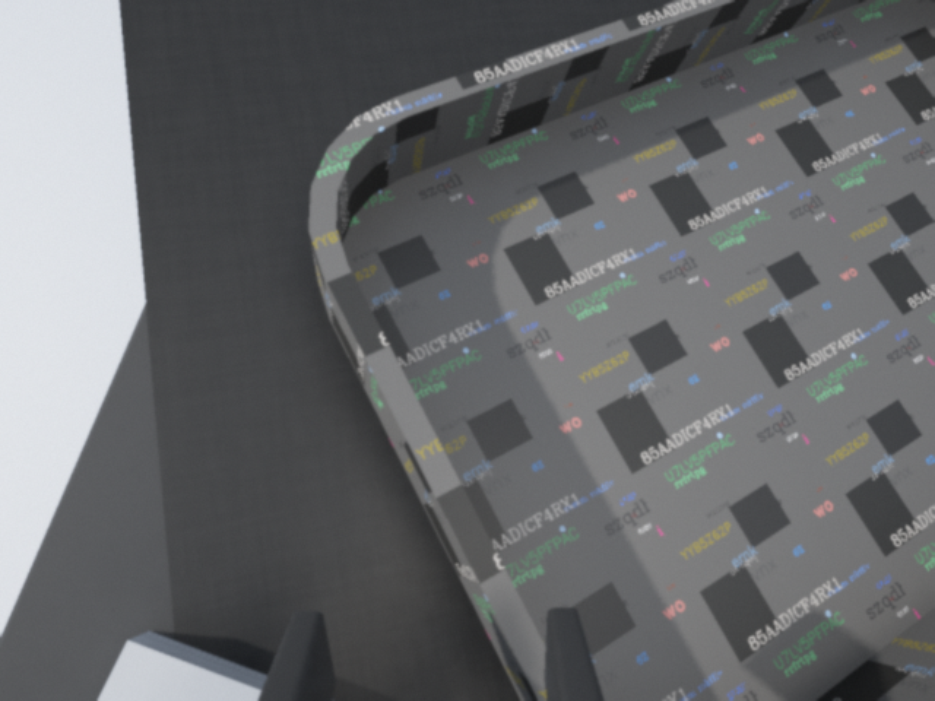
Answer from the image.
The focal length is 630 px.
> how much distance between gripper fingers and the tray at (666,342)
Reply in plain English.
My estimate: 12.8 centimetres.
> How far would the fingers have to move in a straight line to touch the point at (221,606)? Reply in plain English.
7.5 centimetres, roughly.
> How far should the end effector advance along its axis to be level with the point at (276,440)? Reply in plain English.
The point at (276,440): 6.6 centimetres.
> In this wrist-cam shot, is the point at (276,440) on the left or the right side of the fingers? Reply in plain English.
left
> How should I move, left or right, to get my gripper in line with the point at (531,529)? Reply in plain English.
Looks like right.
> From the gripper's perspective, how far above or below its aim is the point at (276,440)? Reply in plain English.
0.4 centimetres up relative to the gripper axis.
